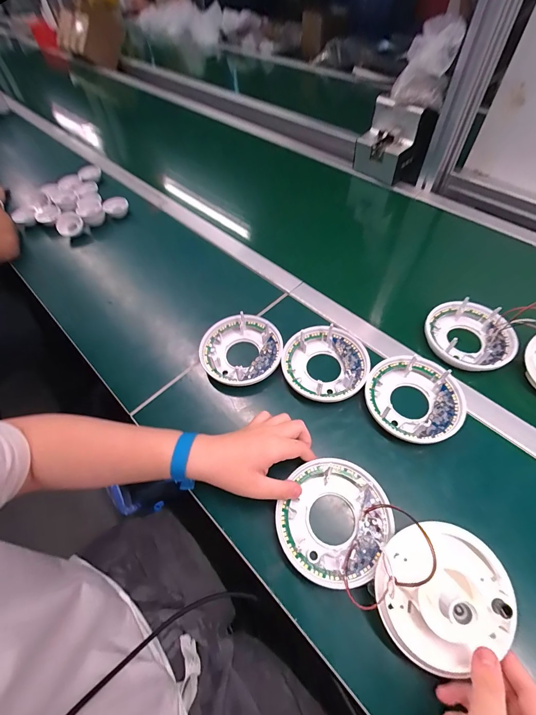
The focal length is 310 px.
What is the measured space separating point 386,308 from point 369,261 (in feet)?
0.557

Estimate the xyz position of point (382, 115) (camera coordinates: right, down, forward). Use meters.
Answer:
(0.256, -0.543, 0.707)

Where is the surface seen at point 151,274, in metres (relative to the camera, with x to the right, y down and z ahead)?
(-0.270, -0.194, 0.732)

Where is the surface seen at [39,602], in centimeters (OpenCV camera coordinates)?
(-21.5, 23.0, 29.6)

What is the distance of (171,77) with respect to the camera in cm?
104.9

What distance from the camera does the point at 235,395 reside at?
1.620ft

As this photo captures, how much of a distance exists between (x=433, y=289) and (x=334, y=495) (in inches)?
31.43

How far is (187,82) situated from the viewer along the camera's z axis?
1059 mm

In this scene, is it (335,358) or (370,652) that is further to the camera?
(335,358)

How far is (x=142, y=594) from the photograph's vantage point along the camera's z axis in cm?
44.3

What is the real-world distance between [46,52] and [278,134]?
1163 mm

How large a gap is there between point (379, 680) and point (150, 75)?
5.070 ft

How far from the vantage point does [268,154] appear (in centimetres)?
108.6

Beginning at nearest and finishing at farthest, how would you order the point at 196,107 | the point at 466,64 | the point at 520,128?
the point at 466,64
the point at 520,128
the point at 196,107

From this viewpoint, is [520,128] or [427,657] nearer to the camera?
[427,657]

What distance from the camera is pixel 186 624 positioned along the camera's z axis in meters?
0.411

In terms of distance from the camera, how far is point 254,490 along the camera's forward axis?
0.363 metres

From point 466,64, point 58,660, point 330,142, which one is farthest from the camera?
point 330,142

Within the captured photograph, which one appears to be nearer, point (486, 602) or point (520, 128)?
point (486, 602)

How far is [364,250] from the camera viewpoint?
1.008 meters

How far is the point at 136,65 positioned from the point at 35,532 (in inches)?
56.16

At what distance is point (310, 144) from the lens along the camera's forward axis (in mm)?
1066

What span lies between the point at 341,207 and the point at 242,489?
1106mm
